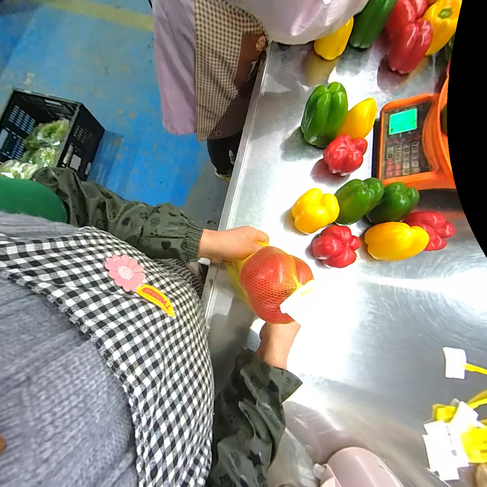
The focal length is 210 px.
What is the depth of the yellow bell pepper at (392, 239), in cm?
46.9
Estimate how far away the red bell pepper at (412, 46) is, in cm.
57.3
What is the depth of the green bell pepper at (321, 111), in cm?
50.6
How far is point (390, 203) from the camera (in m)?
0.447
